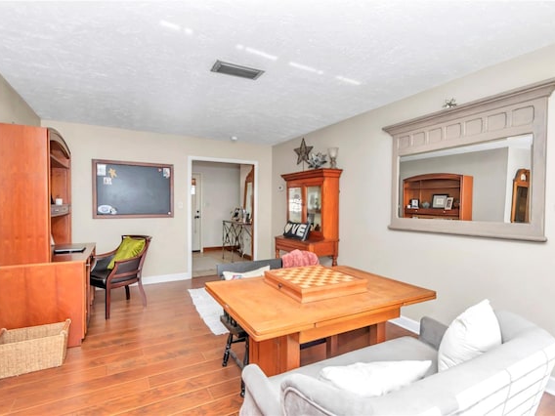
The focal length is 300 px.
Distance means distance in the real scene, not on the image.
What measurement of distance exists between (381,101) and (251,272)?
87.5 inches

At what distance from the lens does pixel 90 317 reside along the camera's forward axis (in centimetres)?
323

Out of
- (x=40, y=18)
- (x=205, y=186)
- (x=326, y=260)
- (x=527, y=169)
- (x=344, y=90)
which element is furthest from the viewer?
(x=205, y=186)

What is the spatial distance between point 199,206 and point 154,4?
5970mm

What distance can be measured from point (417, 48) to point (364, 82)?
0.62 metres

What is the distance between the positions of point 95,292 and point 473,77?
16.5ft

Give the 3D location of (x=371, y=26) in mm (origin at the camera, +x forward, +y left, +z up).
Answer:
(1819, -575, 1106)

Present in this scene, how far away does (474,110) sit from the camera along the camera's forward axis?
245 centimetres

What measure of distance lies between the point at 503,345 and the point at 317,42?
1.94 meters

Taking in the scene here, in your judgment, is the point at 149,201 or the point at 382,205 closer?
the point at 382,205

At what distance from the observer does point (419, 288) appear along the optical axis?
197 centimetres

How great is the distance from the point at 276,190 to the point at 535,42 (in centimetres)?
399

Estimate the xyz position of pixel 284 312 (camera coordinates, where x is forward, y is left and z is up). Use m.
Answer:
(1.51, -0.04, -0.53)

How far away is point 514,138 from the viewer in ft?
7.34

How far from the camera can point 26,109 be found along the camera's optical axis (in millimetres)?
3231

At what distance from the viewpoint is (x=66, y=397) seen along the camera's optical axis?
193 cm

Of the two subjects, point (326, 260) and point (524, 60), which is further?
point (326, 260)

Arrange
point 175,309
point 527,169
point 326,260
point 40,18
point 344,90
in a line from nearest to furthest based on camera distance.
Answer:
point 40,18, point 527,169, point 344,90, point 175,309, point 326,260

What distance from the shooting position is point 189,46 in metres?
2.05

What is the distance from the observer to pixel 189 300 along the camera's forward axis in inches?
151

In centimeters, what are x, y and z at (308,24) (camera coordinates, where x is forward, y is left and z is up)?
(180, -19, 111)

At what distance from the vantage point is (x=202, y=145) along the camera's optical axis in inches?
195

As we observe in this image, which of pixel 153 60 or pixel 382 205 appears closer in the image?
pixel 153 60
